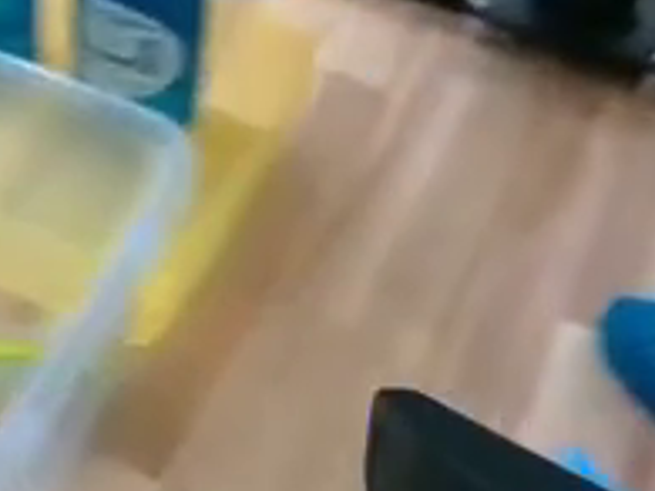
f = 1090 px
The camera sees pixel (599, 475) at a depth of 517 millimeters.
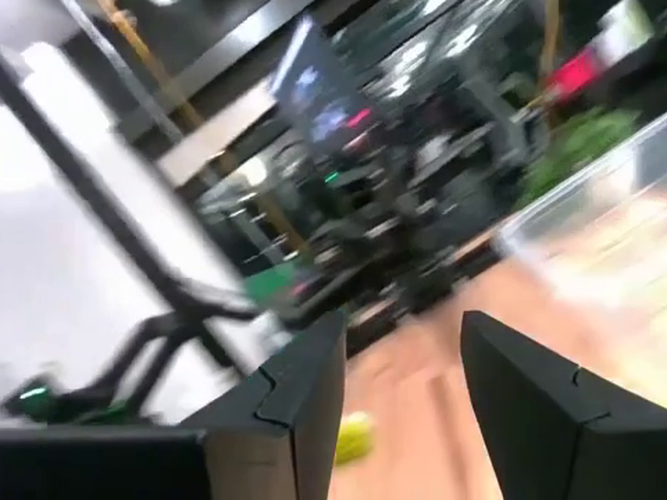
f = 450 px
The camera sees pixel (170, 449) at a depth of 36 millimeters.
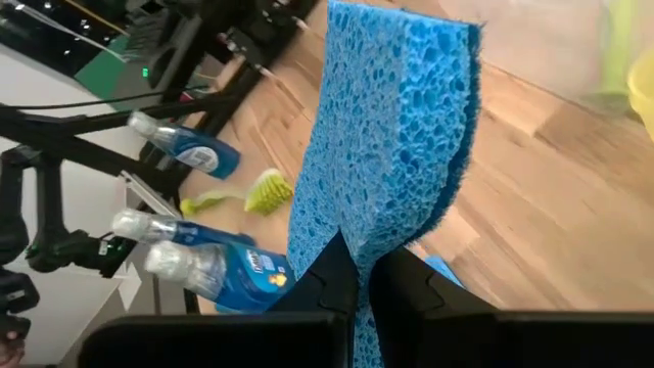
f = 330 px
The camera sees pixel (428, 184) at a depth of 68 millimeters.
